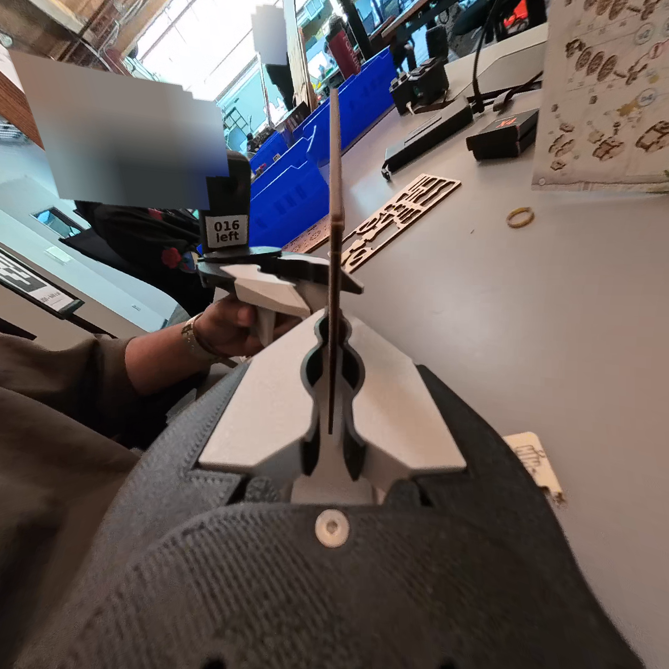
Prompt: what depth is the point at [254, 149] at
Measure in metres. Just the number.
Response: 2.13

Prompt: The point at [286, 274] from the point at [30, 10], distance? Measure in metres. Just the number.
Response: 5.97

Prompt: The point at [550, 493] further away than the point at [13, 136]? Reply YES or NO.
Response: NO

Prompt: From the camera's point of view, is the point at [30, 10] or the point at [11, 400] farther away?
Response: point at [30, 10]

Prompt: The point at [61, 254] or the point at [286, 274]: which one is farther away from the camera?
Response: point at [61, 254]

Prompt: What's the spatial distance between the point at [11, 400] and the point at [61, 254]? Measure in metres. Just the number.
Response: 4.41

